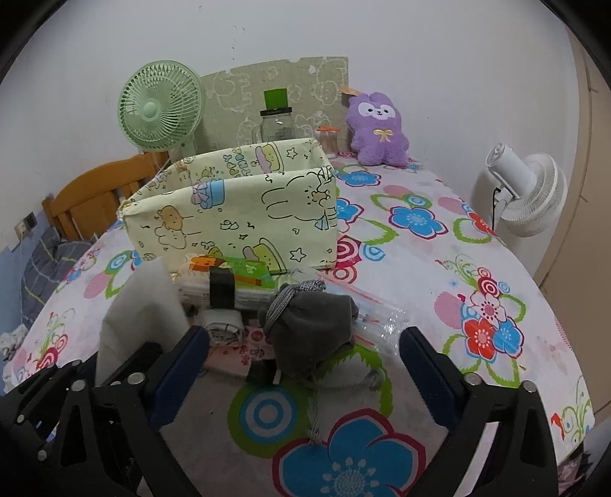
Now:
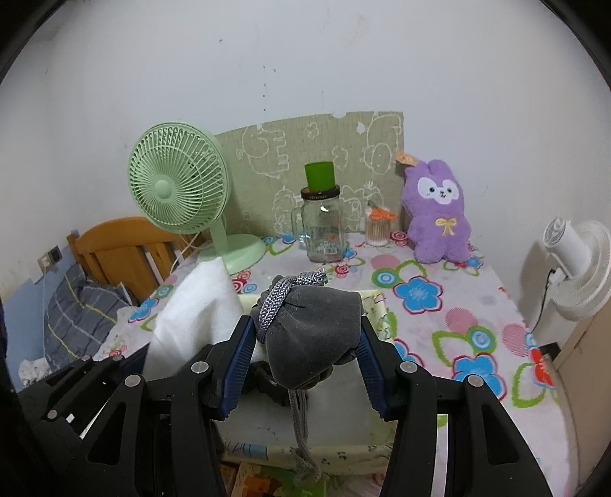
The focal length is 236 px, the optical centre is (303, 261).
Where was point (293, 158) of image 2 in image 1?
[255, 95]
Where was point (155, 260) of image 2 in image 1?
hidden
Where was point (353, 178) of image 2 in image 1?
[305, 108]
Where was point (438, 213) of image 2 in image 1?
[376, 125]
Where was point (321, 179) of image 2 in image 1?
[277, 100]
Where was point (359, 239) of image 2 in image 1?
hidden
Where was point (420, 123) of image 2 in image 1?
[362, 65]
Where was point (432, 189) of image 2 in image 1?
[370, 110]
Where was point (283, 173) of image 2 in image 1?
[247, 107]
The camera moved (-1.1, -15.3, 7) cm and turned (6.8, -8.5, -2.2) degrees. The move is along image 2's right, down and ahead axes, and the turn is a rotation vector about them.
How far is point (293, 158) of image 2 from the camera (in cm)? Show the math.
Match in image 1: (255, 95)
Lens distortion: too large to triangulate
Estimated depth ≈ 49.7 cm
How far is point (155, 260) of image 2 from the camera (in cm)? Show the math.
Match in image 1: hidden, so can't triangulate
Estimated depth ≈ 70.2 cm
